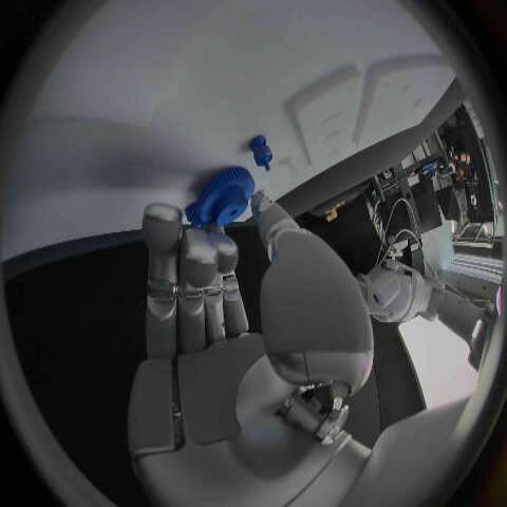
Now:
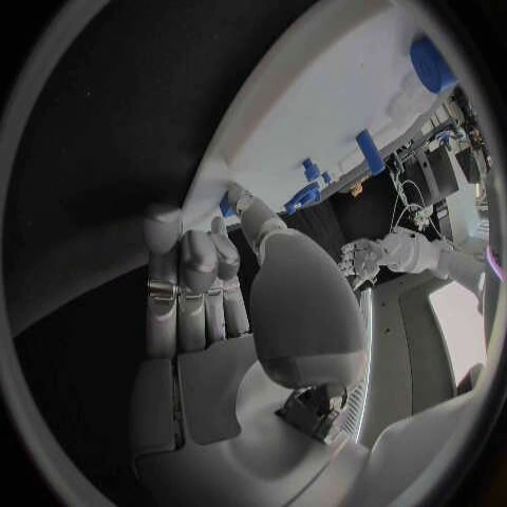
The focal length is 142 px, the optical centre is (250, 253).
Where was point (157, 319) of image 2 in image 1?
on the gripper
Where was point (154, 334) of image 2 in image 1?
on the gripper
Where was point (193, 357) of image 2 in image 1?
on the gripper
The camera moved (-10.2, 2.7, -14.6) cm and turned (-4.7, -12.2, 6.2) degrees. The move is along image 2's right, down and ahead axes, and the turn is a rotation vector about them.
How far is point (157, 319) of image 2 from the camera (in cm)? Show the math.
Match in image 1: it moves with the camera, so can't triangulate
Depth by eye ~ 7.5 cm
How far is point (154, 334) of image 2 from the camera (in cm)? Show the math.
Match in image 1: it moves with the camera, so can't triangulate
Depth by eye ~ 7.4 cm
